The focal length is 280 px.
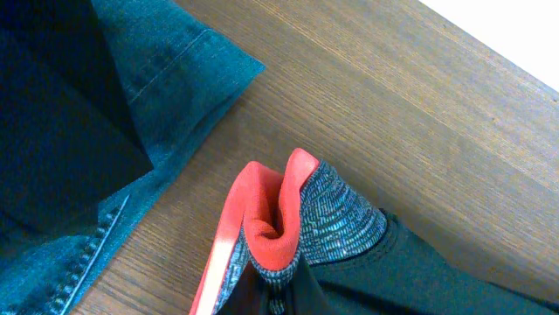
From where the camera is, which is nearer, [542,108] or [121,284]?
[121,284]

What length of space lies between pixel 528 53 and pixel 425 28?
13.0 cm

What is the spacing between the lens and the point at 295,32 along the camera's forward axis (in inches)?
10.92

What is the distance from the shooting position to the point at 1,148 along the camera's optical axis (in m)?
0.116

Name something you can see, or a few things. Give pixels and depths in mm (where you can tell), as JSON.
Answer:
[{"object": "jeans", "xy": [166, 79], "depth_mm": 192}, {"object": "bunched red-orange waistband", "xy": [284, 218]}]

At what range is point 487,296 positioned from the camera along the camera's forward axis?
222mm

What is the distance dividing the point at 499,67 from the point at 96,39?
415 millimetres

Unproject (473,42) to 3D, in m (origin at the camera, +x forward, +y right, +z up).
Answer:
(0.343, 0.236, 0.141)

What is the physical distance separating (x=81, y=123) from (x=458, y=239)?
0.991 feet

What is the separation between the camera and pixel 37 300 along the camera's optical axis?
162mm

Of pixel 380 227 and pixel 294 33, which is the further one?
pixel 294 33

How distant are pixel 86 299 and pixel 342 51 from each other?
0.291 meters

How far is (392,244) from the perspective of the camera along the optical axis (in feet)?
0.682

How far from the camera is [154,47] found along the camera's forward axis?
186mm

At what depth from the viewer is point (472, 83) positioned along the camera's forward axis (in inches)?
12.65

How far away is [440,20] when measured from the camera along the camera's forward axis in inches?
13.31

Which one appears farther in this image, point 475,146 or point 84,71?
point 475,146

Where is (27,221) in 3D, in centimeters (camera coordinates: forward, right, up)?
(12.6, -11.3, -2.9)
